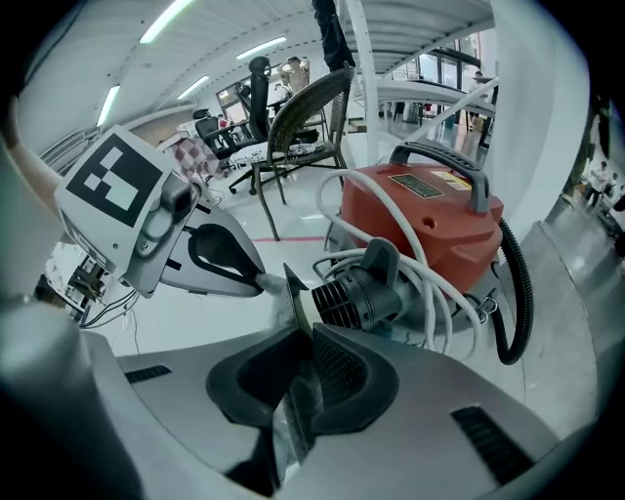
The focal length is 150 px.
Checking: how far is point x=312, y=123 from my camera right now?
1621 mm.
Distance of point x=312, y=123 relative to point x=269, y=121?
923 mm.
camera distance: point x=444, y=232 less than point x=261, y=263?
Yes.
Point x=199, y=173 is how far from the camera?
854 mm.
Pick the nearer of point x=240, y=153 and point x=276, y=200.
Point x=240, y=153.
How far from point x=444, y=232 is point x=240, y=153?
684 mm.
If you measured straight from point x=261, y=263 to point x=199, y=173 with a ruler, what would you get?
1181 mm.
